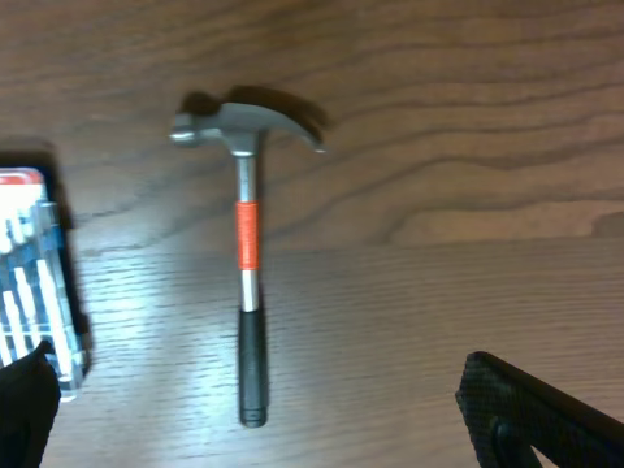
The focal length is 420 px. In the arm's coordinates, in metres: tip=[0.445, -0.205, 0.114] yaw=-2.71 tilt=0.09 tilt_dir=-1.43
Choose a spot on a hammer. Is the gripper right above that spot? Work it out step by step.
Hammer: pixel (237, 128)
Where the gripper would land: (249, 226)
Offset right in the image ≈ -0.005 m
Offset up in the image ≈ 0.046 m
Image right, in the arm's axes = (cos(yaw), sin(yaw)) = (cos(-2.71), sin(-2.71)) = (-0.908, -0.418)
Image up, in the arm's axes = (-sin(yaw), cos(yaw)) = (0.418, -0.908)
Move = offset right · image right + offset up · image up = -0.005 · (-0.908, -0.418) + 0.046 · (0.418, -0.908) = (0.024, -0.040) m
Target = tip + move = (0.445, -0.205) + (0.024, -0.040) = (0.469, -0.245) m
Length of the move = √(0.024² + (-0.040)²) = 0.047 m
Lined up (within 0.02 m)? 0.047 ≥ 0.02, so no
